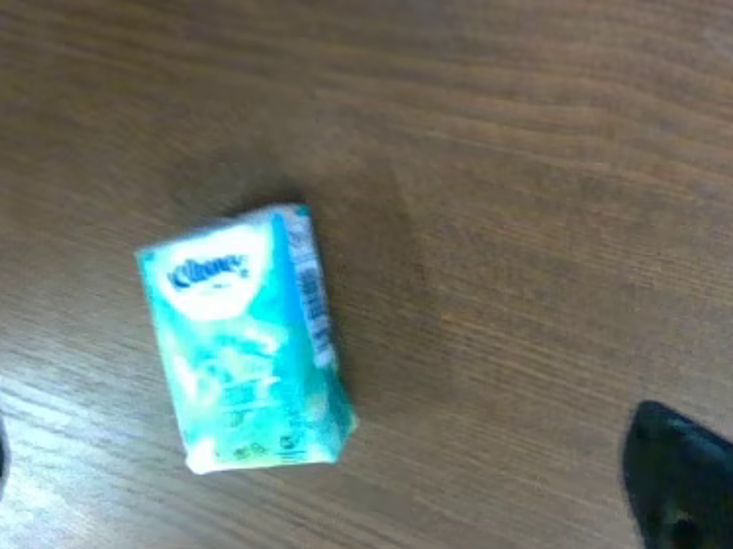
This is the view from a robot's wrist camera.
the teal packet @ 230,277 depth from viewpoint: 0.189 m
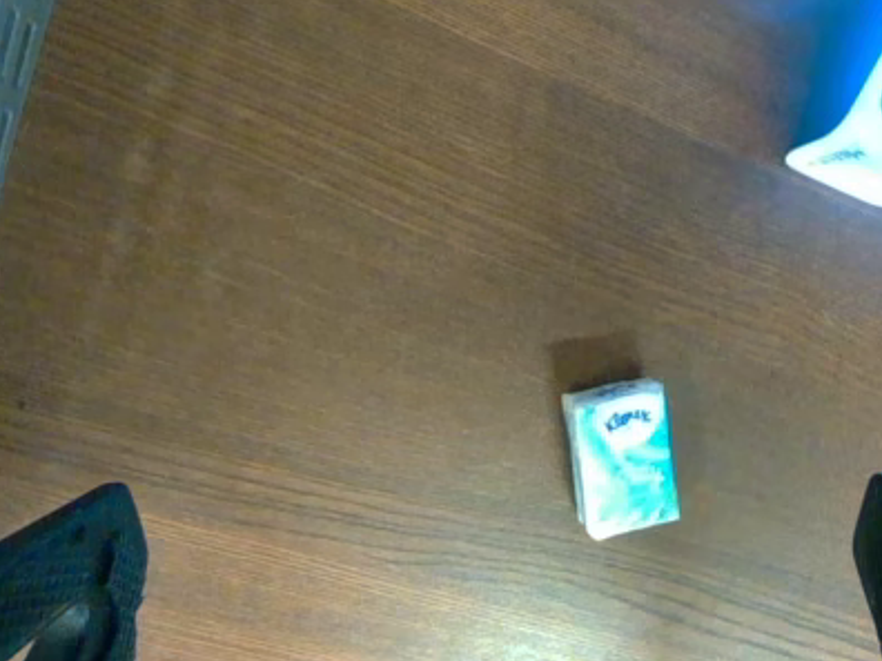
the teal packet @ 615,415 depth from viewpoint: 0.379 m
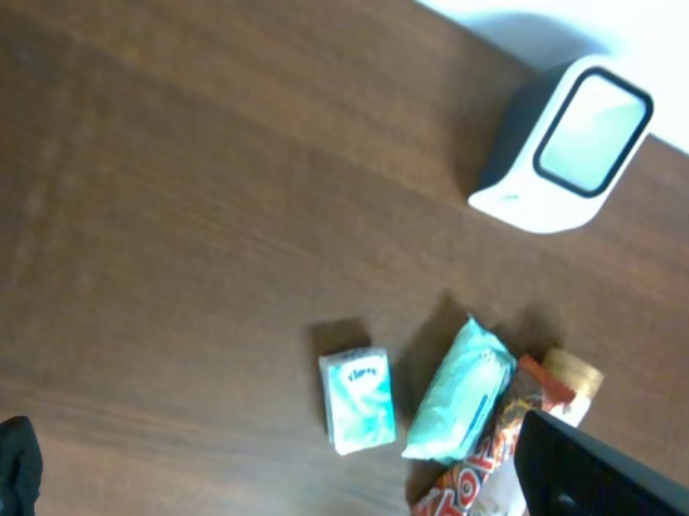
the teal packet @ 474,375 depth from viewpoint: 0.400 m
